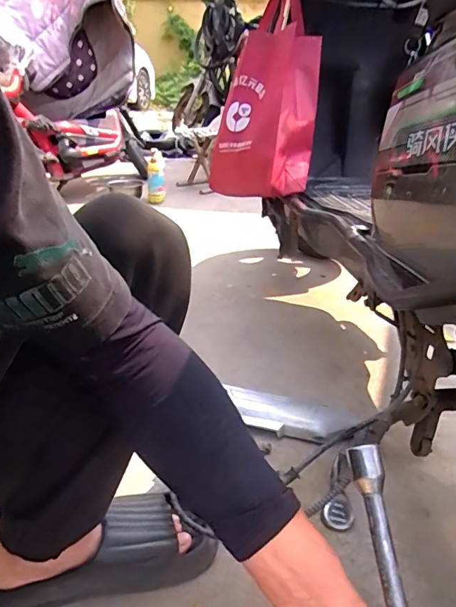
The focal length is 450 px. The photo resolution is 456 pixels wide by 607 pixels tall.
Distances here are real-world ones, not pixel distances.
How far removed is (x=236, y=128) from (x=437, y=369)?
0.64 metres

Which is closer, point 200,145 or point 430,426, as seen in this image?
point 430,426

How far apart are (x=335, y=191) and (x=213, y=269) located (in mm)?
533

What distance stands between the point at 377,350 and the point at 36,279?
912mm

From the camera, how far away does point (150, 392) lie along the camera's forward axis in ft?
1.10

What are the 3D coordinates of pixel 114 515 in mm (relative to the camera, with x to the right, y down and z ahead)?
(-142, 265, 563)

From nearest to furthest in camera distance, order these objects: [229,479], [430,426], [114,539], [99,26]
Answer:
[229,479]
[114,539]
[430,426]
[99,26]

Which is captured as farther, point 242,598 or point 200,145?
point 200,145

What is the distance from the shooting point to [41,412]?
43.4cm

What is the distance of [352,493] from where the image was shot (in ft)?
2.14

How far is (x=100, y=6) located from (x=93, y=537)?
2.00 m

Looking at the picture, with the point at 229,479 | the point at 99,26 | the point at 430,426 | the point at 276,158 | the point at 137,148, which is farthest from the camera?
the point at 137,148

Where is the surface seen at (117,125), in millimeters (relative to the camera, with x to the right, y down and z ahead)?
(-523, -840, 2178)

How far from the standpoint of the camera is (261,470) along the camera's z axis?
34.9 centimetres

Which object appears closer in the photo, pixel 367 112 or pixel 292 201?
pixel 292 201

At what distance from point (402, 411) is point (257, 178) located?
54.2 centimetres

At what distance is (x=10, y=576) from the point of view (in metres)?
0.53

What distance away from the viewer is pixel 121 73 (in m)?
1.99

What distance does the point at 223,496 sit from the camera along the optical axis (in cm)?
33.4

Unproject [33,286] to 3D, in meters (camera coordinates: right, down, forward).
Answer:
(-0.115, -0.010, 0.272)

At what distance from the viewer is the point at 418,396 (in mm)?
644

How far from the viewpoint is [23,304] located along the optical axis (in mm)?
278

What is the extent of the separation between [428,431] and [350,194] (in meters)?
0.55
